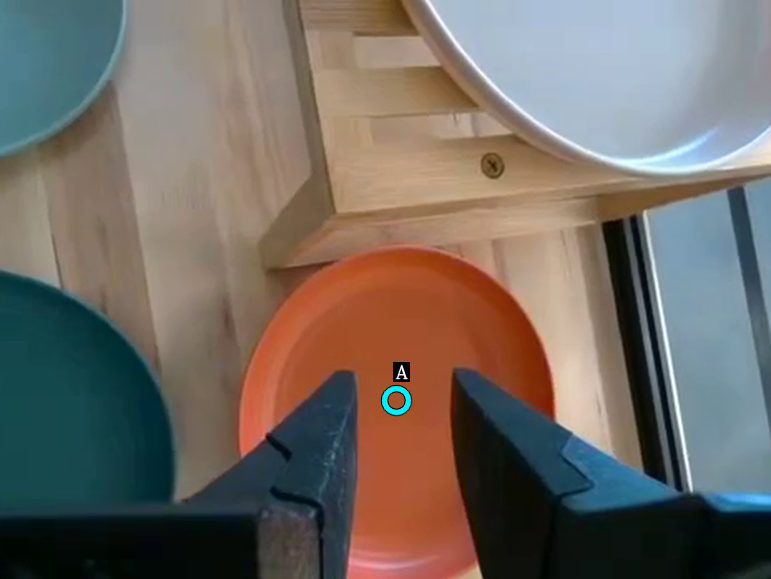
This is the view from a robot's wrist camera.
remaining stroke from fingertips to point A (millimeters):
194
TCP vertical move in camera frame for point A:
down
